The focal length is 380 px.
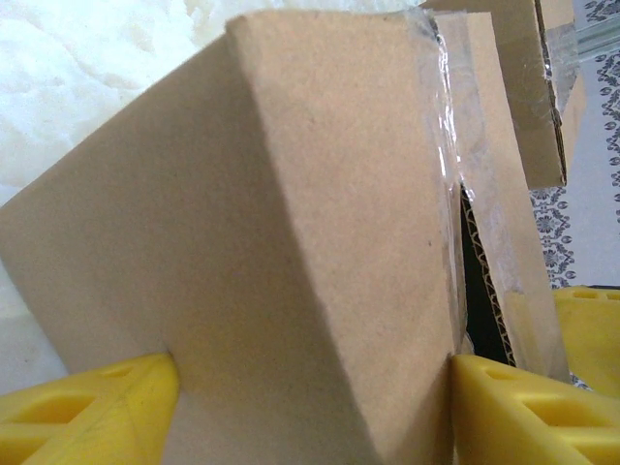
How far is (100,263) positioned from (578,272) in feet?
2.398

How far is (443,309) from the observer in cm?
9.1

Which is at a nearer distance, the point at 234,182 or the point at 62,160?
the point at 234,182

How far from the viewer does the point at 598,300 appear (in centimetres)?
17.0

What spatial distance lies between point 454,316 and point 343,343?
4.4 centimetres

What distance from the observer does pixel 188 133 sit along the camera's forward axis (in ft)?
0.202

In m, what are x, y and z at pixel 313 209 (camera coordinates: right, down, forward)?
(0.002, -0.004, 0.061)

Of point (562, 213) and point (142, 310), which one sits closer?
point (142, 310)

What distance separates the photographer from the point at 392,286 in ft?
0.251

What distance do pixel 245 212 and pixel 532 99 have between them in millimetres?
228

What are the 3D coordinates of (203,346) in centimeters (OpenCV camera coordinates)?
(-2.2, 2.4, 8.4)

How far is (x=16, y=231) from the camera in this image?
5.07 inches

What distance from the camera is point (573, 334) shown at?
17.6 centimetres

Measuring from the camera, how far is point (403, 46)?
0.279ft

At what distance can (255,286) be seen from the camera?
0.066 m

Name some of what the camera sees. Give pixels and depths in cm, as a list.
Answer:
- express box (291, 213): 5.7 cm

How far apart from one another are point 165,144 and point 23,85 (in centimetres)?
15.2

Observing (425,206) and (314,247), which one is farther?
(425,206)
